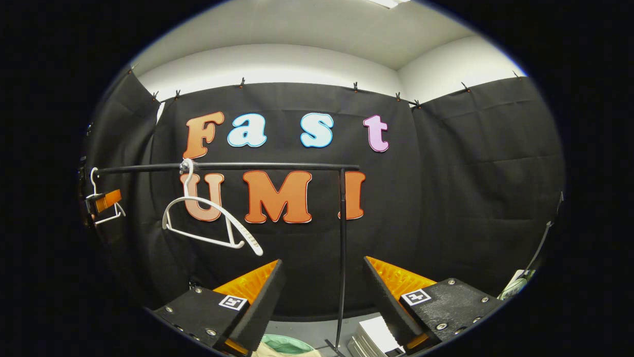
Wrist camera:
For this image, determine the depth of point x=326, y=252.

Around 92.2 cm

For this image, determine the depth of point x=368, y=236.

Around 97.3 cm

For this image, determine the depth of point x=289, y=186.

Around 90.5 cm

For this image, determine the depth of point x=430, y=273.

Around 86.2 cm

